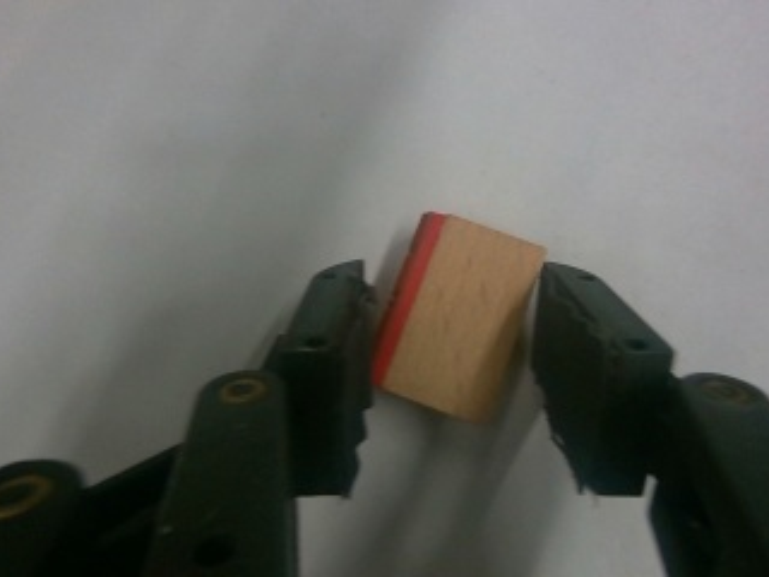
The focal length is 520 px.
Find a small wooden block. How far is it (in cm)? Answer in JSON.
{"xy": [465, 325], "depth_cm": 9.7}
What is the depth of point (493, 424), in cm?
10.8
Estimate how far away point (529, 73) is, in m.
0.122
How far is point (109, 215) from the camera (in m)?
0.114
